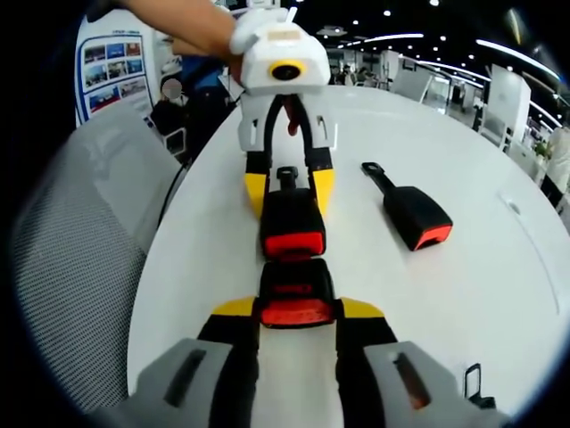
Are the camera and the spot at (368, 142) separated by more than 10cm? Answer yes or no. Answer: yes
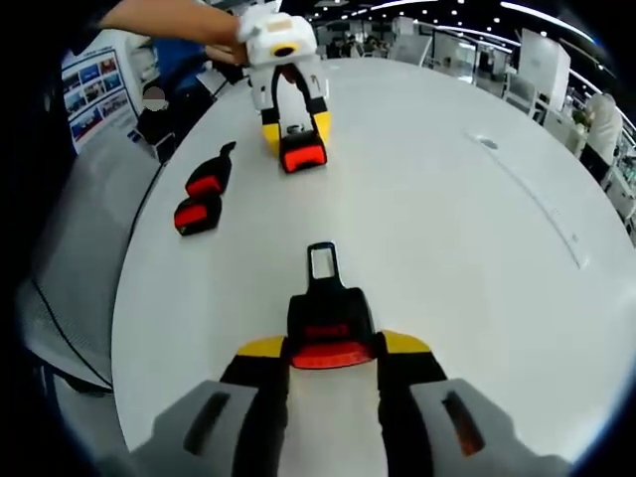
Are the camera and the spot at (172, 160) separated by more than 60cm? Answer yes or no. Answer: no
